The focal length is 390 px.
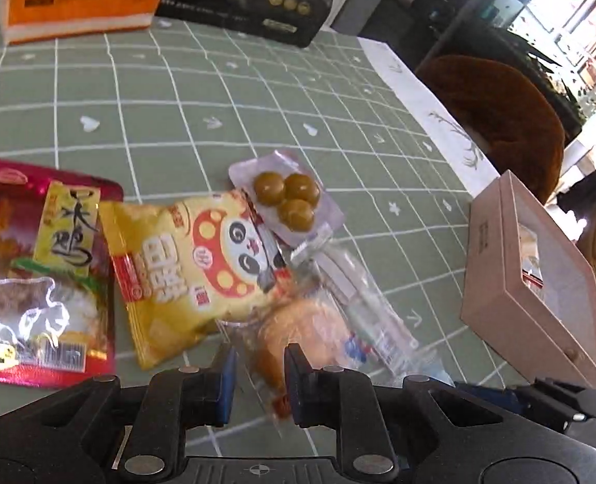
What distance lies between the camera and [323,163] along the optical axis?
1.142 feet

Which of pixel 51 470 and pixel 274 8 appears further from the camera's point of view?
pixel 274 8

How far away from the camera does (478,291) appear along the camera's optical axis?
1.046 ft

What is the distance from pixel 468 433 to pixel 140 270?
0.528 ft

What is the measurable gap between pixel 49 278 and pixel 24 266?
0.015 meters

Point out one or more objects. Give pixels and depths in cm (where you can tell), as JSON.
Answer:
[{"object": "yellow panda bag", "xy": [195, 269], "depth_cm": 19.0}, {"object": "red pouch", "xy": [19, 269], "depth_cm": 15.3}, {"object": "wrapped round bun", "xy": [304, 332]}]

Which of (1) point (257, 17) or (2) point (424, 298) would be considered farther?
(1) point (257, 17)

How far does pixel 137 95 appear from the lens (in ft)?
0.939

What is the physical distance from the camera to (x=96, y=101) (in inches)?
10.29

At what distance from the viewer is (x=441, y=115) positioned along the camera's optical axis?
0.586 metres

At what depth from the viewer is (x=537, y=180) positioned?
36.56 inches

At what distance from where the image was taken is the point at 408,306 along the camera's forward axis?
29.4cm

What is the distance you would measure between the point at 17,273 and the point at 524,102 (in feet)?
3.874

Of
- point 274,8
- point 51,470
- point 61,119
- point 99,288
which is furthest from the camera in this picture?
point 274,8

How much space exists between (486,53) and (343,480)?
2461mm

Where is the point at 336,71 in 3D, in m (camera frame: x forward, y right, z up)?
(0.494, 0.056, 0.233)

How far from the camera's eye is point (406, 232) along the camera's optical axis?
348 millimetres

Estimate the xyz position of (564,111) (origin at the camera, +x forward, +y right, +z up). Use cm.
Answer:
(162.9, 144.2, 70.2)
